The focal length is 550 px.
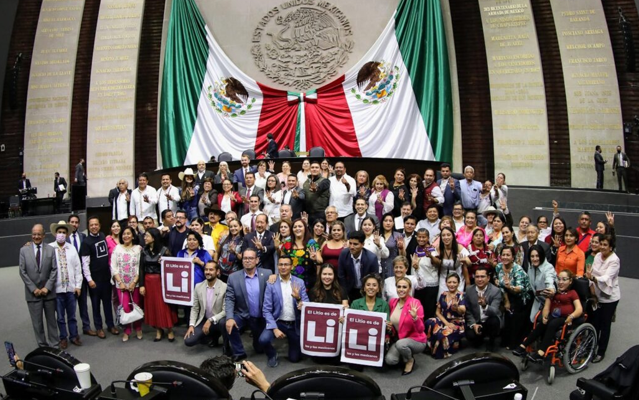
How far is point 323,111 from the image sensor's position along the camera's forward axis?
558 inches

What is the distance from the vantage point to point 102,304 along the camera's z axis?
25.7 feet

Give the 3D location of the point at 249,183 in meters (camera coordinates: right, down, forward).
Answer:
(-1.05, -0.25, 8.23)

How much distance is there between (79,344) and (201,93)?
9134 mm

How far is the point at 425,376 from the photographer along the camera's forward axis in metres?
5.54

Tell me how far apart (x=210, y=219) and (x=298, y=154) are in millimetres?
5894

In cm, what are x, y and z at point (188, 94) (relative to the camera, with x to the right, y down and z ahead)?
(-347, -279, 1452)

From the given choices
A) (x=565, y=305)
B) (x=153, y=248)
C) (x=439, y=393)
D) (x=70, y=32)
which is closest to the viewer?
(x=439, y=393)

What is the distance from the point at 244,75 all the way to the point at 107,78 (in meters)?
3.91

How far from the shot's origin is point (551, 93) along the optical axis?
13.8 meters

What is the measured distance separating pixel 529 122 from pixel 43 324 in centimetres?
1164

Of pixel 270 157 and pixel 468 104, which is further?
pixel 468 104

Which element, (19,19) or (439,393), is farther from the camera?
(19,19)

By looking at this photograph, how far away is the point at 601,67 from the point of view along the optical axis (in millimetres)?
13337

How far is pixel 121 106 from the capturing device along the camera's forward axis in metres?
15.1

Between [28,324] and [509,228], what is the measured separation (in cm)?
653

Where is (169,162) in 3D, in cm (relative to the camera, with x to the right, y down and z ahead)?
(-391, -97, 1430)

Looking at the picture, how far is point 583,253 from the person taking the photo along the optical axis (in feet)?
20.7

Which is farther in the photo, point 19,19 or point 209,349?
point 19,19

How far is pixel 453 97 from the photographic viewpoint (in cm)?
1460

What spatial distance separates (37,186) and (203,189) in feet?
28.7

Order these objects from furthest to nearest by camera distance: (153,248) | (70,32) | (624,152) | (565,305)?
(70,32), (624,152), (153,248), (565,305)

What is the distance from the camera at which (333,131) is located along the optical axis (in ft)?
45.9
